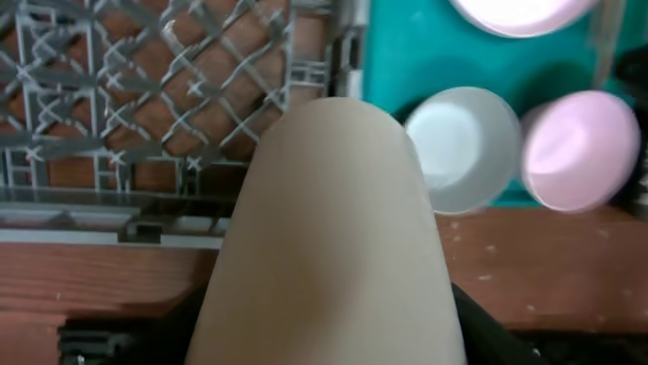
Input: Tell me how far into the scene the small white cup at pixel (x=329, y=233) sits, measured from the camera.
[A] 161 mm [B] 109 mm [C] 74 mm
Output: [C] 74 mm
Input: Find the gripper displacement, left-right and up-down in the camera view, that aligns it with the small white cup at pixel (x=329, y=233).
[A] 2 mm right, then 30 mm up [B] 2 mm right, then 30 mm down
Output: [A] 2 mm right, then 30 mm up
